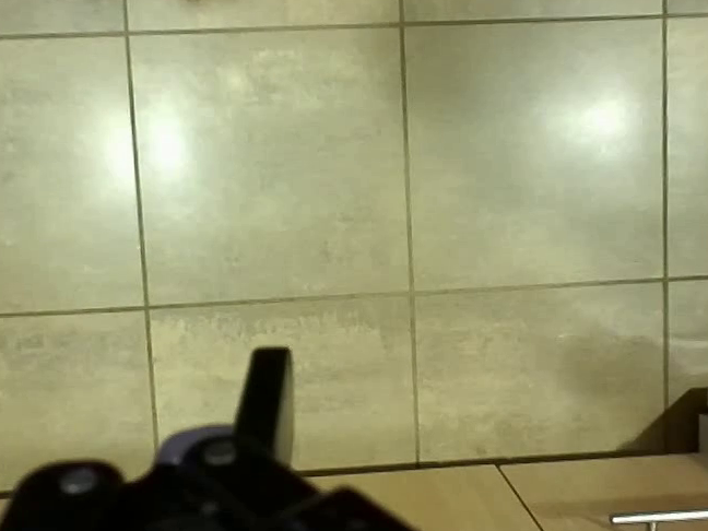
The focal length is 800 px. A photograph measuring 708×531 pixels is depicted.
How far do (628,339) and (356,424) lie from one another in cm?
39.6

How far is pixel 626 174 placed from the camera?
1.093m

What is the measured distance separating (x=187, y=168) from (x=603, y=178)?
55.8 centimetres

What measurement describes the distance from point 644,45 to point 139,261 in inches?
28.78

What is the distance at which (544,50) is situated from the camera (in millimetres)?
1074

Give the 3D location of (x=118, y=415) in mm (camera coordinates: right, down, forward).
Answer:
(-315, 201, 1068)

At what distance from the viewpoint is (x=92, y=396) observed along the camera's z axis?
1.064 metres

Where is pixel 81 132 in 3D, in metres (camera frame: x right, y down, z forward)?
(-0.350, -0.170, 1.039)

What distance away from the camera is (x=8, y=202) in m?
1.039

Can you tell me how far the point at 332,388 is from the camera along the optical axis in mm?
1087

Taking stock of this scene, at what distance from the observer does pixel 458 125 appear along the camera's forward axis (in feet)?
3.519

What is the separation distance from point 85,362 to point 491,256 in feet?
1.838

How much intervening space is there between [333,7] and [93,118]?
34.1 cm

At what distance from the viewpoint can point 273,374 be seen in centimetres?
14.0

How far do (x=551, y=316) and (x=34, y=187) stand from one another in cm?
70.7

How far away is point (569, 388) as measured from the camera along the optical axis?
1.110m

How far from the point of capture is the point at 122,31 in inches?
40.74

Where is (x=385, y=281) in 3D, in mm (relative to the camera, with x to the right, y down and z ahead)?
(42, 22, 1081)
